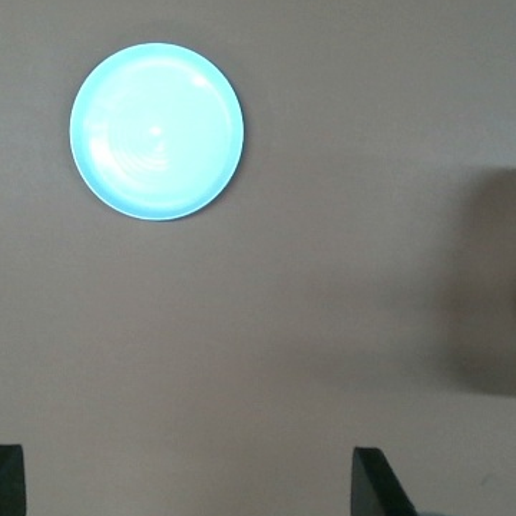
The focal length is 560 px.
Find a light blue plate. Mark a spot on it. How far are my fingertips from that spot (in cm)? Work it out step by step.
Where the fingertips would meet: at (187, 478), depth ≈ 16.4 cm
Light blue plate: at (155, 112), depth ≈ 60.1 cm
Forward = object depth − fingertip depth = 60.1 − 16.4 = 43.7 cm
Right of the fingertips ≈ -6.2 cm
Down from the fingertips ≈ -23.1 cm
Straight-line distance = √(forward² + right² + down²) = √(43.7² + (-6.2)² + (-23.1)²) = 49.8 cm
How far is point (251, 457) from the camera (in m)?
0.650
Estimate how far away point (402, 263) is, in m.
0.623
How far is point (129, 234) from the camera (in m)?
0.622
